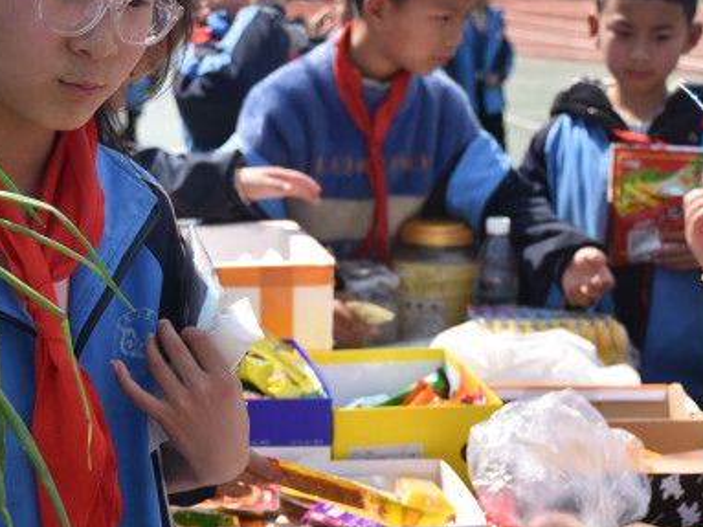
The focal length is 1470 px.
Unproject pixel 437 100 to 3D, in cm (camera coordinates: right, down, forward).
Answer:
(18, -35, 312)

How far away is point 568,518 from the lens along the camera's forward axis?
206cm

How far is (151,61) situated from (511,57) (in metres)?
4.39

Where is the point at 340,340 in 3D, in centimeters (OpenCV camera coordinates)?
(-2, 14, 276)

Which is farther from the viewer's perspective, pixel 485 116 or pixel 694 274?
pixel 485 116

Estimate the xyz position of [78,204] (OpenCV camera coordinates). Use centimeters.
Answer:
(-26, -6, 139)

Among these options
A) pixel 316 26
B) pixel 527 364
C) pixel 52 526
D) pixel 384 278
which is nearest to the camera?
pixel 52 526

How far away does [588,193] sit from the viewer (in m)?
3.08

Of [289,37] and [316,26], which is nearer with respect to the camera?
[289,37]

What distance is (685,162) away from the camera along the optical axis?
2862 millimetres

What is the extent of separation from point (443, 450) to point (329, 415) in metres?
0.20

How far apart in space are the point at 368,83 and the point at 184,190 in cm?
47

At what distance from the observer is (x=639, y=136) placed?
10.0ft

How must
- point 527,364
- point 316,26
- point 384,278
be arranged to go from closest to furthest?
point 527,364, point 384,278, point 316,26

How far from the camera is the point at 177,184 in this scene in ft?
9.37

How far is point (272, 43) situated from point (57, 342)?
3.06 m

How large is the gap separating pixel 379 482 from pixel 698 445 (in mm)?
543

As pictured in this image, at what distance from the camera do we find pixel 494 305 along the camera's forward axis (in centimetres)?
295

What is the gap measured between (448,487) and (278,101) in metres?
1.20

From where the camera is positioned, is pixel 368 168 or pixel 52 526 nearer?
pixel 52 526

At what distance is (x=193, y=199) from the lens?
9.47 feet

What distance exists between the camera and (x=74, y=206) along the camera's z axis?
4.55 feet

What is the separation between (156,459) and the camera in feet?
4.72
